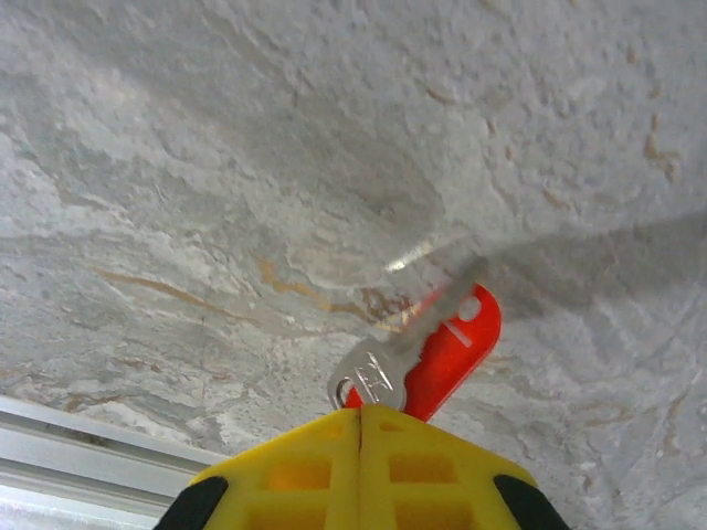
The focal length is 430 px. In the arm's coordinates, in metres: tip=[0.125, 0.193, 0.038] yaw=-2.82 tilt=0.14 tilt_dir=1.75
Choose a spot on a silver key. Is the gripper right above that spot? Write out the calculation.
Silver key: at (372, 381)
Spot straight below the gripper: (360, 367)
Offset right in the image ~ 0.003 m
Offset up in the image ~ -0.002 m
Image right, in the arm's axes = (cos(yaw), sin(yaw)) = (cos(-2.82), sin(-2.82)) = (-0.949, -0.316)
Image up, in the arm's axes = (-sin(yaw), cos(yaw)) = (0.316, -0.949)
Move = offset right * image right + offset up * image up = 0.003 * (-0.949, -0.316) + (-0.002) * (0.316, -0.949) = (-0.003, 0.001) m
Goal = tip + move = (0.125, 0.193) + (-0.003, 0.001) = (0.122, 0.194) m
Length of the move = sqrt((-0.003)**2 + 0.001**2) = 0.003 m
Lined up (within 0.02 m)? 0.003 < 0.02, so yes
